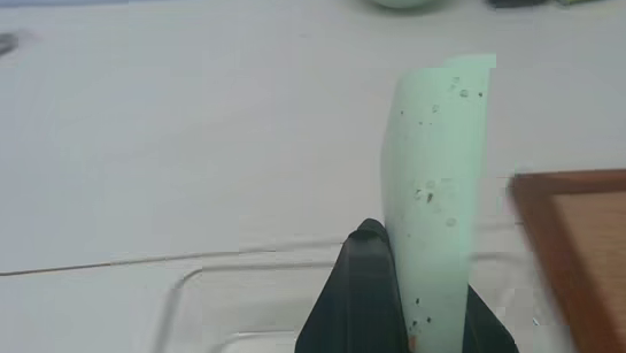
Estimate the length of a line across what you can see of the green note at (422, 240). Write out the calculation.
Actual size ~ 4.2 cm
Edge pixels: (411, 337), (443, 64)
Size in pixels = sqrt((443 - 411)**2 + (337 - 64)**2) = 275 px
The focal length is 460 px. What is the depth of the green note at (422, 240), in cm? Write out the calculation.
Distance = focal length * actual size / size in pixels = 460 * 4.2 / 275 = 7.0 cm
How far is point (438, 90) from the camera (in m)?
0.072
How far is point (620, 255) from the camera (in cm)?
24.2
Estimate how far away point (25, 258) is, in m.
0.268
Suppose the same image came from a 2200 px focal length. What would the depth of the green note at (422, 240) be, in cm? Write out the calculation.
Distance = focal length * actual size / size in pixels = 2200 * 4.2 / 275 = 33.6 cm
